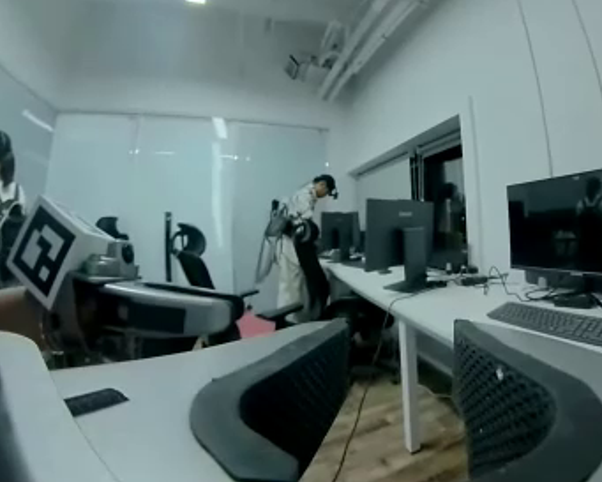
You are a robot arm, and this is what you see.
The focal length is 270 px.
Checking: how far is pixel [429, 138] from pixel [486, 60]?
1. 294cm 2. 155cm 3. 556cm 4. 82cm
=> 4.
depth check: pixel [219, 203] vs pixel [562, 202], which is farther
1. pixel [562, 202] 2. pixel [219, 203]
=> 2.
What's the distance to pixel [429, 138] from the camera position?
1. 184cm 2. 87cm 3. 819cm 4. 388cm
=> 1.
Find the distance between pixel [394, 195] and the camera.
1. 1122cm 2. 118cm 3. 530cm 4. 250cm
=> 4.
